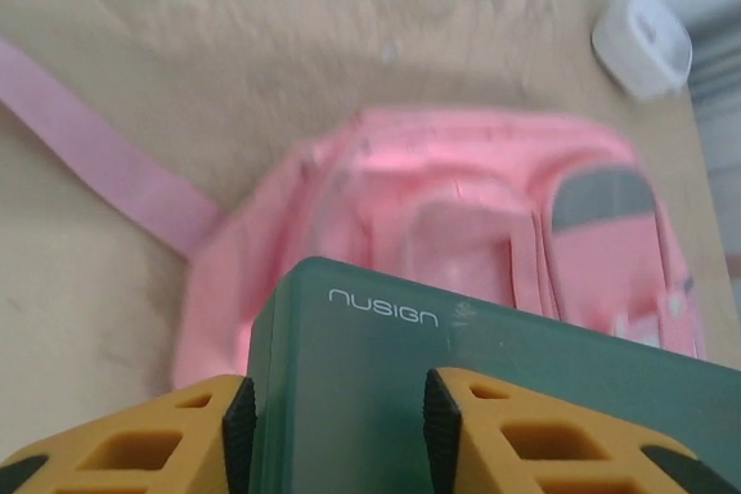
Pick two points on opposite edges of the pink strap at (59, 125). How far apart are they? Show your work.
Real size ≈ 2.1 cm
Endpoints: (46, 143), (79, 101)
Size in pixels = √((79 − 46)² + (143 − 101)²) = 53 px
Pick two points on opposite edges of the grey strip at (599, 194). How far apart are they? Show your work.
Real size ≈ 2.9 cm
Endpoints: (595, 170), (605, 221)
Size in pixels = √((605 − 595)² + (221 − 170)²) = 52 px
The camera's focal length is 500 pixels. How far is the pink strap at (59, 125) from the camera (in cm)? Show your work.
Depth = focal length × real size / size in pixels = 500 × 2.1 / 53 = 19.8 cm
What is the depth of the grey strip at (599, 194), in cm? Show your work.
Depth = focal length × real size / size in pixels = 500 × 2.9 / 52 = 27.9 cm
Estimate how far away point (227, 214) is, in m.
0.226
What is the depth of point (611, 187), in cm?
28.2
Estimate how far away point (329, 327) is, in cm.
9.6
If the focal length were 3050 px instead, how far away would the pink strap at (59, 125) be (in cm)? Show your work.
Depth = focal length × real size / size in pixels = 3050 × 2.1 / 53 = 120.8 cm
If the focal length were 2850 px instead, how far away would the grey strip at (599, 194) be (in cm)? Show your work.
Depth = focal length × real size / size in pixels = 2850 × 2.9 / 52 = 158.9 cm
